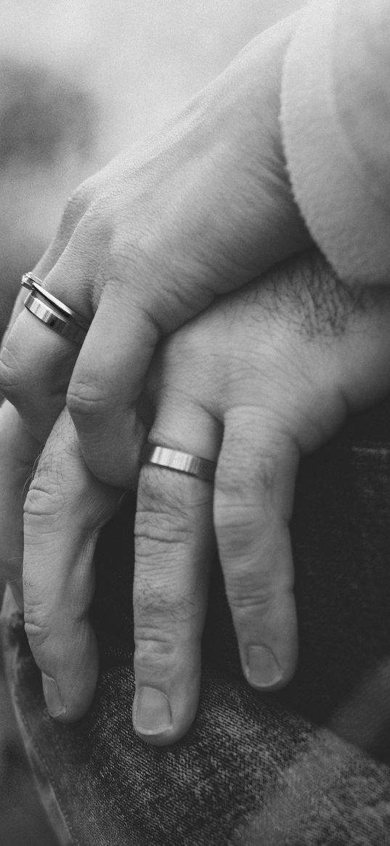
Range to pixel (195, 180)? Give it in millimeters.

Roughly 273mm

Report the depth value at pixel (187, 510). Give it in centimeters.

Roughly 26.7cm

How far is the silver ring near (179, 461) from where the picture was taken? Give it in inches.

Roughly 10.6in

